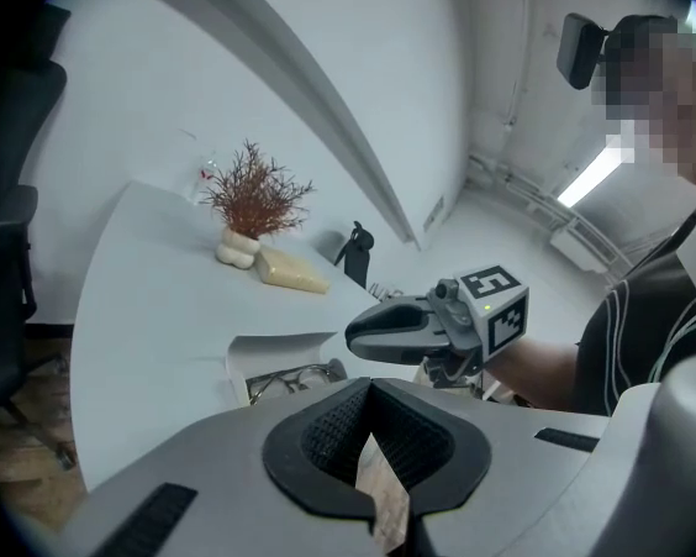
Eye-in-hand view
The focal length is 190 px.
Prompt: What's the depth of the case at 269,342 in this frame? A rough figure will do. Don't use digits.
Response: twenty-two centimetres

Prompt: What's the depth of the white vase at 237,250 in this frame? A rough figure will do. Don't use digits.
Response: forty centimetres

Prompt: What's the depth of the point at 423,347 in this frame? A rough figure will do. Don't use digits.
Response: sixteen centimetres

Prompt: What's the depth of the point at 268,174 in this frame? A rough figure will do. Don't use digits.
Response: thirty-five centimetres

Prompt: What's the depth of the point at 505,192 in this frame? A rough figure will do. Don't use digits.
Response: two hundred thirty-two centimetres

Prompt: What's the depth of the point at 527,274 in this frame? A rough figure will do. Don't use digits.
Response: two hundred twenty-five centimetres

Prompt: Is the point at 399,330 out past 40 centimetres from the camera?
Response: no

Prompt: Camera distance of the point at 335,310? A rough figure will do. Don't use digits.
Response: fifty-four centimetres

